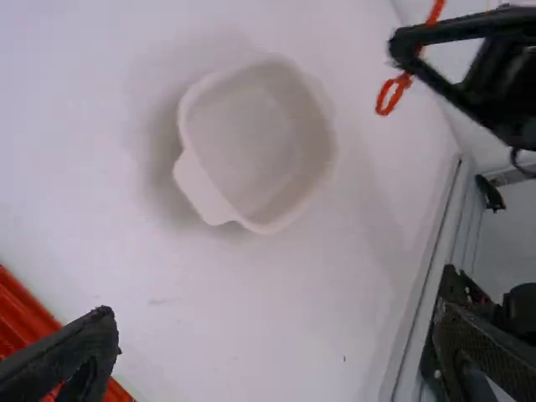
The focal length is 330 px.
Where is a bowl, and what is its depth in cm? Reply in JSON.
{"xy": [252, 150], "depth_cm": 34.2}
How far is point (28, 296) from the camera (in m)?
0.18
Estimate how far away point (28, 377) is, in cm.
6.2
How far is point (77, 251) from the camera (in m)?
0.21
